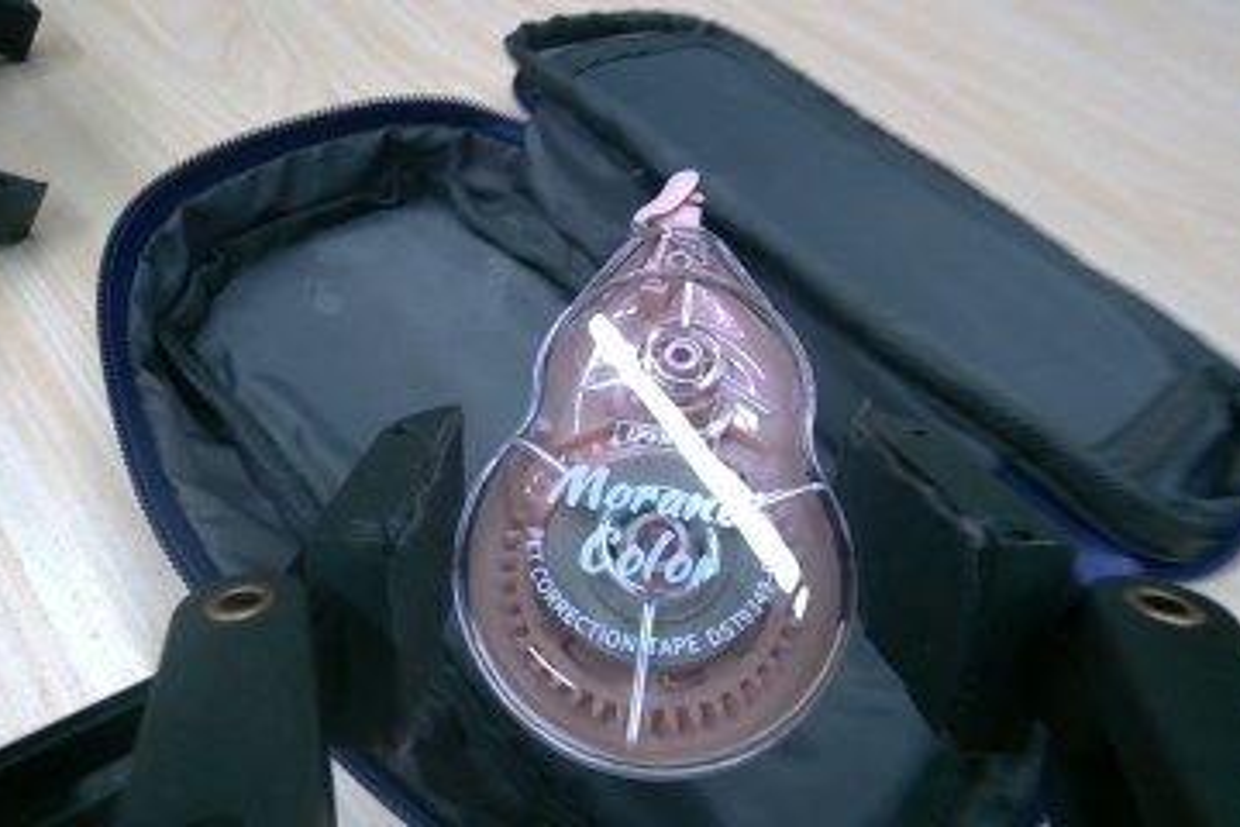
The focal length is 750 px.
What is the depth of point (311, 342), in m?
0.194
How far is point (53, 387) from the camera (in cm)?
20.5
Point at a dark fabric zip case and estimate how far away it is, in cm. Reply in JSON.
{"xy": [349, 263], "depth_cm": 21.0}
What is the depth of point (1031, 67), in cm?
27.6
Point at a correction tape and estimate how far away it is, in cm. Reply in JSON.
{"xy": [652, 584], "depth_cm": 7.8}
